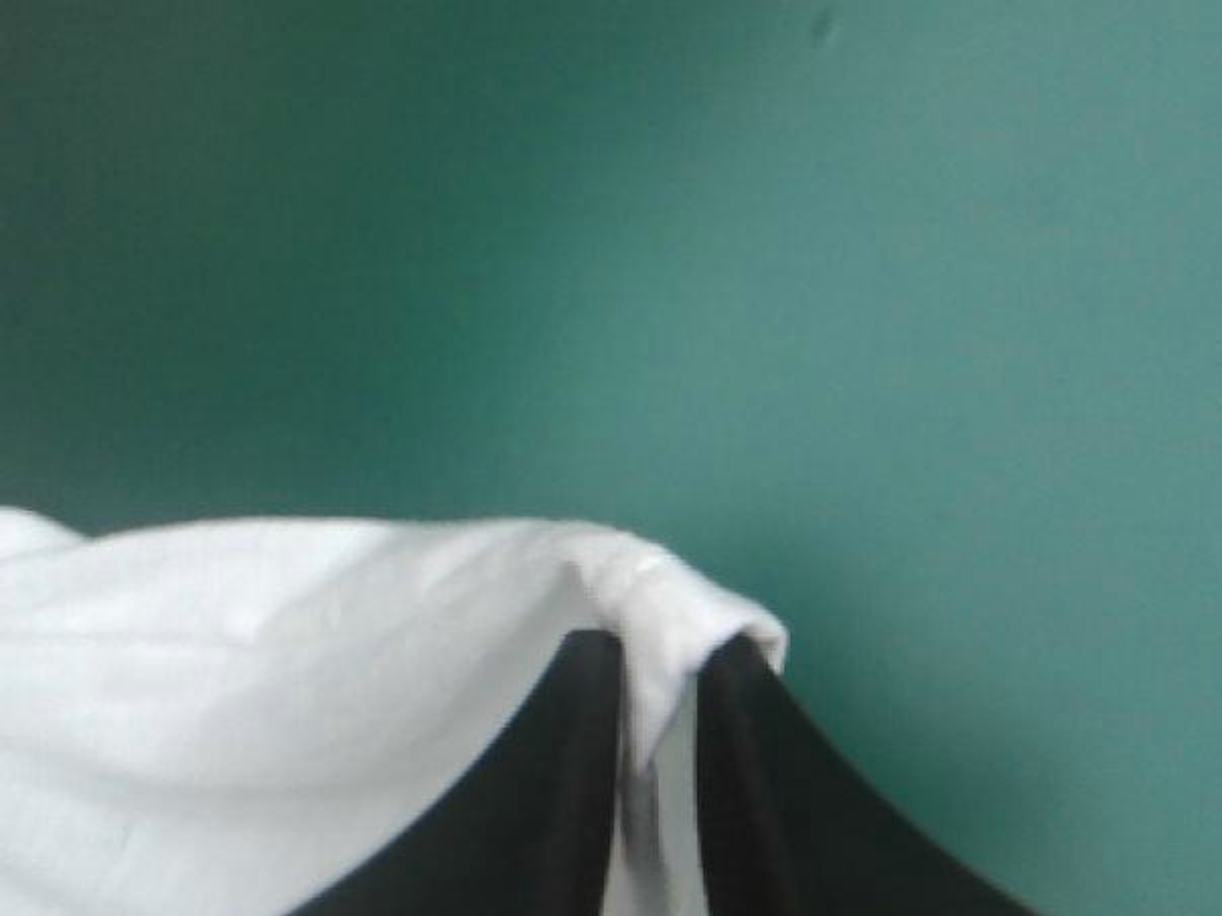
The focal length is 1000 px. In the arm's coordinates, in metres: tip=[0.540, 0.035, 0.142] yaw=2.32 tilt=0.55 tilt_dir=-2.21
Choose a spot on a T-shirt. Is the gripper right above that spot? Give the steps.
T-shirt: pixel (246, 692)
Spot straight below the gripper: (657, 702)
Gap right in the picture ≈ -0.073 m
Gap up in the picture ≈ -0.002 m
Picture right, in the arm's axes = (cos(yaw), sin(yaw)) = (cos(2.32), sin(2.32)) = (-0.681, 0.732)
Picture up, in the arm's axes = (-sin(yaw), cos(yaw)) = (-0.732, -0.681)
Move = gap right × picture right + gap up × picture up = -0.073 × (-0.681, 0.732) + (-0.002) × (-0.732, -0.681) = (0.051, -0.052) m
Goal = tip + move = (0.540, 0.035) + (0.051, -0.052) = (0.591, -0.017) m
Length of the move = √(0.051² + (-0.052)²) = 0.073 m
Lined up (within 0.02 m)? 0.073 ≥ 0.02, so no
